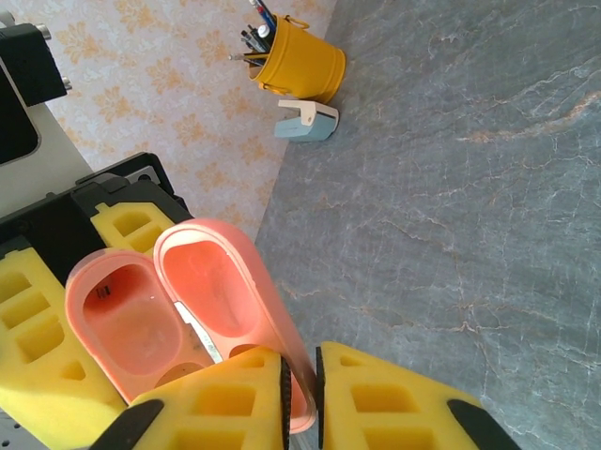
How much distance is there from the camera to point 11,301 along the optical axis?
99mm

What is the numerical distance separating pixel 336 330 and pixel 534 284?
233 millimetres

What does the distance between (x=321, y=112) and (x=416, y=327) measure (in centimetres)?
31.2

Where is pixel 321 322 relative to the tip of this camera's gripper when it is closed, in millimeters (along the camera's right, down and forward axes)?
(22, 93, 372)

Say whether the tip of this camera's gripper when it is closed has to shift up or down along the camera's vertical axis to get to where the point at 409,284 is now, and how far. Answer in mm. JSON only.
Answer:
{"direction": "down", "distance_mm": 26}

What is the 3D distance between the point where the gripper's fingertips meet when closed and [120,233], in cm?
7.4

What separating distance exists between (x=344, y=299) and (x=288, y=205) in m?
0.220

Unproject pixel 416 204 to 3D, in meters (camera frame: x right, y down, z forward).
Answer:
(0.113, -0.017, 0.369)

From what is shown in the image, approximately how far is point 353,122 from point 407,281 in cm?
23.8

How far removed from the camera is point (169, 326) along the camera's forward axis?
97mm

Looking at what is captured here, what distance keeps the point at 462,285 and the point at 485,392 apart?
0.270ft

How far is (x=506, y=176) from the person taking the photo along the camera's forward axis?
29.4 cm

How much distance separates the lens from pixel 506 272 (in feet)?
0.914

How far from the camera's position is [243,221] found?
75.3 cm

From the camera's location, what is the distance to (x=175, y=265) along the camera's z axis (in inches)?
3.46

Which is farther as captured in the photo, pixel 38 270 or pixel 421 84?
pixel 421 84

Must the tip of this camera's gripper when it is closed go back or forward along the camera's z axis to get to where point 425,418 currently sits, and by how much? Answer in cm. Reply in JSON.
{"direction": "back", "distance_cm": 3.5}

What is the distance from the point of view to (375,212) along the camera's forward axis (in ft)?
1.379

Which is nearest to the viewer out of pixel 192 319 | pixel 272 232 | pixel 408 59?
pixel 192 319

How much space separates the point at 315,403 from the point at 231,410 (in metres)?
0.022

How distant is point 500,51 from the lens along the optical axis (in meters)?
0.321

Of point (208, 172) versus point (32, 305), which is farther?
point (208, 172)

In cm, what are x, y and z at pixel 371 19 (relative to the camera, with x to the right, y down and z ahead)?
(9.3, -28.2, 50.6)

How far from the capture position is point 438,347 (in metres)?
0.316

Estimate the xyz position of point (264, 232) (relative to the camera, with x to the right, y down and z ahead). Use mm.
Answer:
(-72, 18, 666)

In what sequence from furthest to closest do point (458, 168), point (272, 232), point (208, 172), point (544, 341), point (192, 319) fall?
point (208, 172) → point (272, 232) → point (458, 168) → point (544, 341) → point (192, 319)
